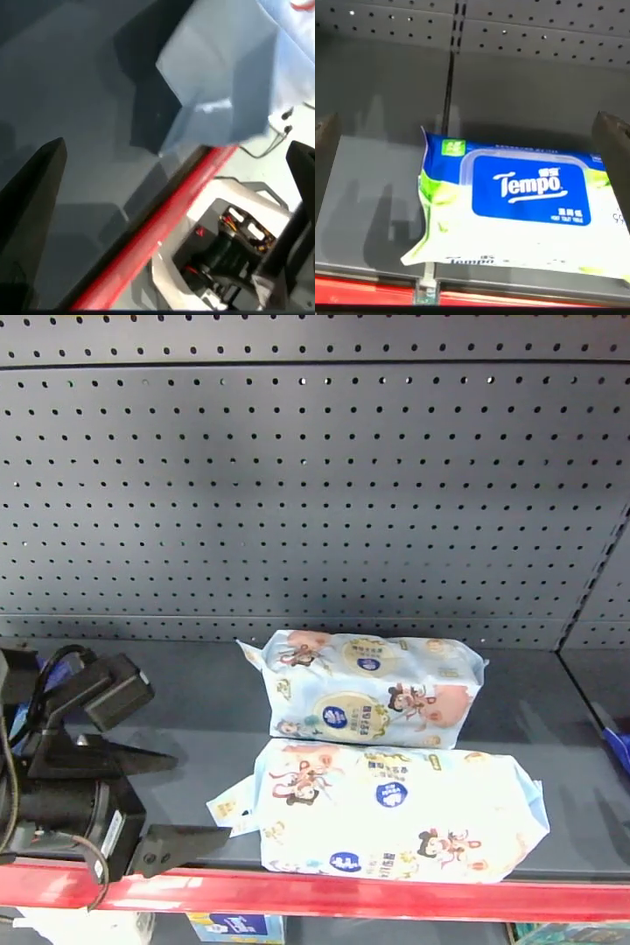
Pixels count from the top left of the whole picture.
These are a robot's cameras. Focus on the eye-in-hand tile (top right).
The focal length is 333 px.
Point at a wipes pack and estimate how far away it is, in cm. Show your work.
Pixel: (531, 204)
Endpoints: (526, 268), (539, 149)
Span in pixels = √((539 - 526)² + (268 - 149)²) = 120 px
Actual span ≈ 10.4 cm
Distance = focal length · actual span / span in pixels = 333 · 10.4 / 120 = 28.9 cm
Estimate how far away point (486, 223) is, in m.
0.264
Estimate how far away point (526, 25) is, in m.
0.418
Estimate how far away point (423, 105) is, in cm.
39.2
